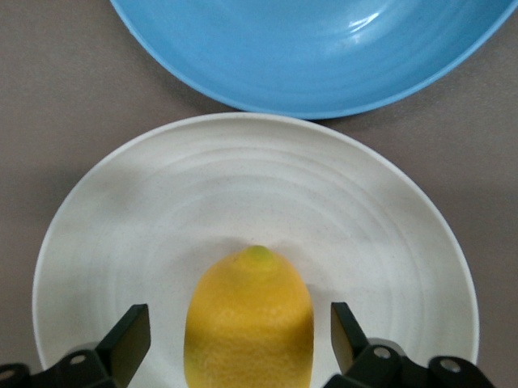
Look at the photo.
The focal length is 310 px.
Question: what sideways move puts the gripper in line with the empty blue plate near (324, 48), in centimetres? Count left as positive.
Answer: -4.2

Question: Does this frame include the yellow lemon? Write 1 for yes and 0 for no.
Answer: 1

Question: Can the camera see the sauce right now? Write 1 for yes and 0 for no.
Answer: 0

